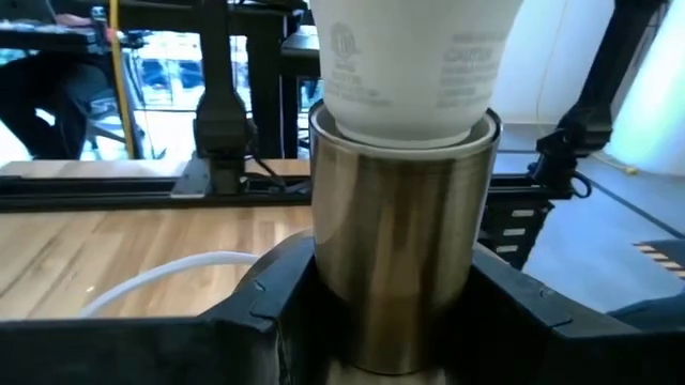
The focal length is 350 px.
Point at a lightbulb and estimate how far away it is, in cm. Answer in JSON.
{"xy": [412, 51], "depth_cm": 5.4}
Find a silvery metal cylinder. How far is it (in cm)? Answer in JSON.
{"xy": [400, 197], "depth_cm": 6.4}
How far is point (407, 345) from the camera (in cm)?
8.0
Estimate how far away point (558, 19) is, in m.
2.56
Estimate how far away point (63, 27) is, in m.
1.69
